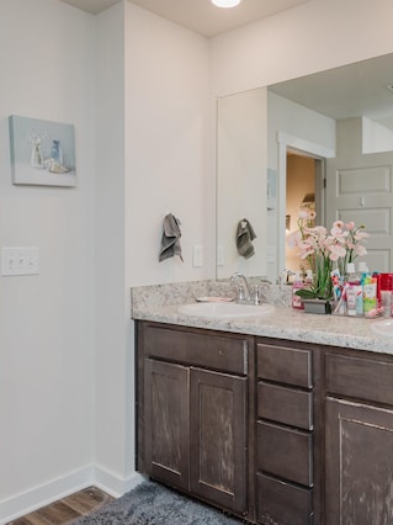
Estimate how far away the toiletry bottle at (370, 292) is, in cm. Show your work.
Edge pixels: (368, 274), (370, 315)
True span ≈ 18.3 cm
Span in the image = √((370 - 368)² + (315 - 274)²) = 41 px
Focal length ≈ 480 px
Distance = focal length · true span / span in the image = 480 · 18.3 / 41 = 214.2 cm
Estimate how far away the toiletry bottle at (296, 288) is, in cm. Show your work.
Edge pixels: (299, 273), (296, 309)
True span ≈ 18.1 cm
Span in the image = √((299 - 296)² + (309 - 273)²) = 36 px
Distance = focal length · true span / span in the image = 480 · 18.1 / 36 = 241.3 cm
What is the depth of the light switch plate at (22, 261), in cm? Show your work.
Edge pixels: (1, 261), (39, 261)
True span ≈ 17.4 cm
Span in the image = 39 - 1 = 38 px
Distance = focal length · true span / span in the image = 480 · 17.4 / 38 = 219.8 cm
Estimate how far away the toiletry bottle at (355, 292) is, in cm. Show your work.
Edge pixels: (352, 262), (355, 315)
True span ≈ 23.6 cm
Span in the image = √((355 - 352)² + (315 - 262)²) = 53 px
Distance = focal length · true span / span in the image = 480 · 23.6 / 53 = 213.7 cm
